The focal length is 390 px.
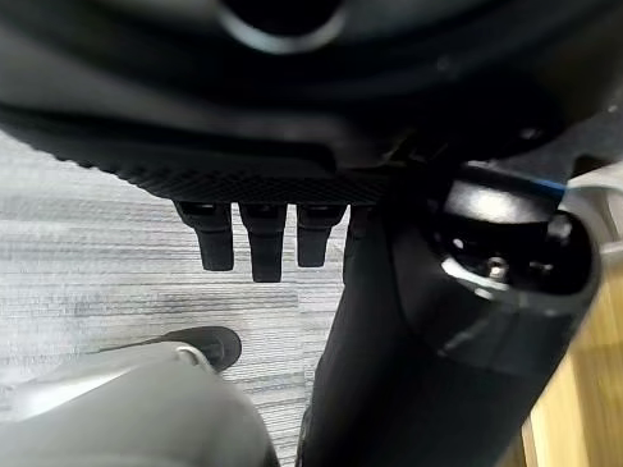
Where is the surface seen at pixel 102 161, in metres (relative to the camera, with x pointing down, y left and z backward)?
(-0.012, 0.035, -0.066)

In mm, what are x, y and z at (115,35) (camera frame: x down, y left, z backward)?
(-24, 24, -49)

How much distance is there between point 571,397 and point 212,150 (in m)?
0.453

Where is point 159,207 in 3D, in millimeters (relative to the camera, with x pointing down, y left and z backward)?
(-34, 214, -545)

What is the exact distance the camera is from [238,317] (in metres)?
0.548

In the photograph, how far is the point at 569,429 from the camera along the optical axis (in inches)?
14.41

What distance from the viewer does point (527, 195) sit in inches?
2.49

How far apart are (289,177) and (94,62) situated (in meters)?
0.033

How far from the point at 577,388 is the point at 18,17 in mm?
486

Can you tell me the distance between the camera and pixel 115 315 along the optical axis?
497 mm

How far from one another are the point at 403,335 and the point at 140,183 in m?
0.057

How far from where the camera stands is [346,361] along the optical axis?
64mm

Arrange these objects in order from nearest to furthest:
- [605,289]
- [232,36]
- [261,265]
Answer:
[232,36] < [261,265] < [605,289]

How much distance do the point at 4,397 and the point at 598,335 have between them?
682 mm

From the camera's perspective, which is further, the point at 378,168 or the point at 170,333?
the point at 170,333

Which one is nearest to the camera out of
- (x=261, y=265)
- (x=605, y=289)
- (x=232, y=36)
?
(x=232, y=36)

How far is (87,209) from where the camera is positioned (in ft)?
1.688

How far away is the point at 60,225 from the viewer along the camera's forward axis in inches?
19.68

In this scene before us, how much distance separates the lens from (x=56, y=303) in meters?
0.479

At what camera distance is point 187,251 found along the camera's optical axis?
545mm

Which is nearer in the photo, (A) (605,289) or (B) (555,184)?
(B) (555,184)

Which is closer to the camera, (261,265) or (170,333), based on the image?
(261,265)

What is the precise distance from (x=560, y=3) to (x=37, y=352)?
0.584 m
